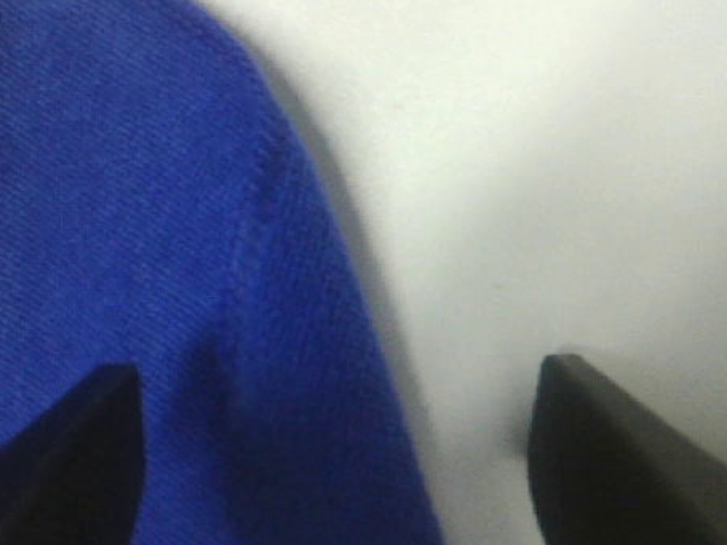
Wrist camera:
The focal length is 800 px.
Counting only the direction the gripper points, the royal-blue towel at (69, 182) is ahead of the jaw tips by 2.9 centimeters.
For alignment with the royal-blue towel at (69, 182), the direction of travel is left.
